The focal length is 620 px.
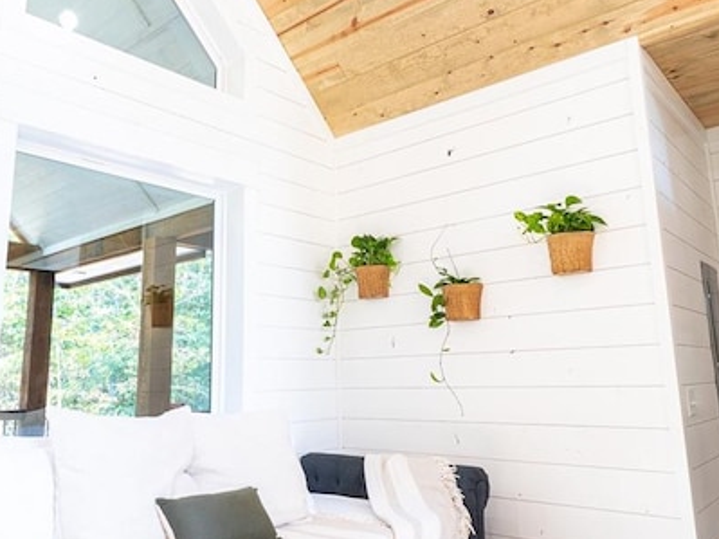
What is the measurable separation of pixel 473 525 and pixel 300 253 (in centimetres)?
158

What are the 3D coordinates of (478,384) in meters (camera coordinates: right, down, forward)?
(0.54, 0.53, 2.88)

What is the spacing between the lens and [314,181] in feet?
11.4

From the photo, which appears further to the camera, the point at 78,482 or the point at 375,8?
the point at 375,8

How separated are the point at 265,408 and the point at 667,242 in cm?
192

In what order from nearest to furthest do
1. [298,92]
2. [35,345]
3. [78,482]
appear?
1. [78,482]
2. [35,345]
3. [298,92]

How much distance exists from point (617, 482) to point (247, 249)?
6.19 ft

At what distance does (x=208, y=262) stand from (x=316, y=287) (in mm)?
616

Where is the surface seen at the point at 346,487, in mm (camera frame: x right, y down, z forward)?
(-55, 929, 2675)

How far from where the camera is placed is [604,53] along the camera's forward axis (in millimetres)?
2674

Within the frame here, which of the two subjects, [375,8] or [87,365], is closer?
[87,365]

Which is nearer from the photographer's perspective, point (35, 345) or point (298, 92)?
point (35, 345)

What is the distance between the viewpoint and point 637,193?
99.3 inches

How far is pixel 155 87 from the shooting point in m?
2.72

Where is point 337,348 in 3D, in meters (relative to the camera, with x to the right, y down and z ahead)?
(-0.12, 0.43, 3.41)

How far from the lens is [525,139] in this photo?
9.38 feet

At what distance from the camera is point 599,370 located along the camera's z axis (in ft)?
8.34

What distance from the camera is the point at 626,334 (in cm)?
249

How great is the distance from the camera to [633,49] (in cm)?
259

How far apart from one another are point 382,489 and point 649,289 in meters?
1.30

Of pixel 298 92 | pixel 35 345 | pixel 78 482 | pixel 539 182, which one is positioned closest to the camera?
pixel 78 482

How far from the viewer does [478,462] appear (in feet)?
9.32

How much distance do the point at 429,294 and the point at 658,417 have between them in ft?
3.57
